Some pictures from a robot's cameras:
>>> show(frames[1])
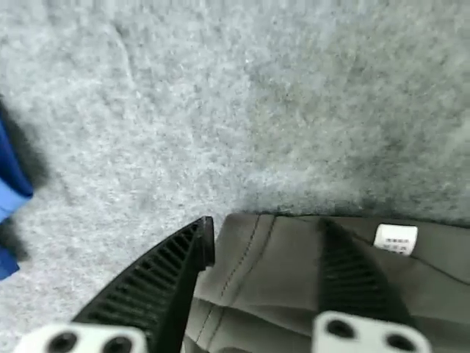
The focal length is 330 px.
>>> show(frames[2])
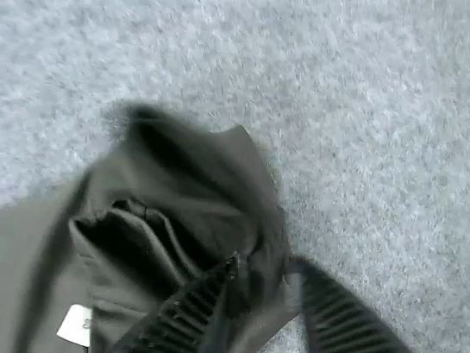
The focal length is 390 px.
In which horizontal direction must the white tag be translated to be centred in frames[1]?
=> Left
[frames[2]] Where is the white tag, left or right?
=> Left
